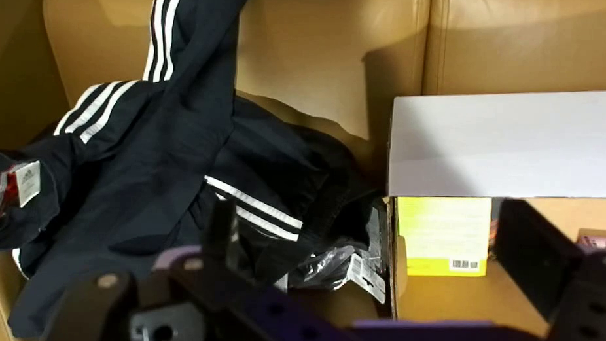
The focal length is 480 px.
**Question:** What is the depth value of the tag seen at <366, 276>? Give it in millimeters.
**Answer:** approx. 810 mm

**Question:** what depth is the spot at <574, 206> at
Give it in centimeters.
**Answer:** approx. 78.9 cm

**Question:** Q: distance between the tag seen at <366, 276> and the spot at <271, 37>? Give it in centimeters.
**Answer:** approx. 41.7 cm

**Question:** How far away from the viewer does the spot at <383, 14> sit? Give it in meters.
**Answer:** approx. 0.707 m

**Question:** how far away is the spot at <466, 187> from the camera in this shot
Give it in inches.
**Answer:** approx. 20.8 in

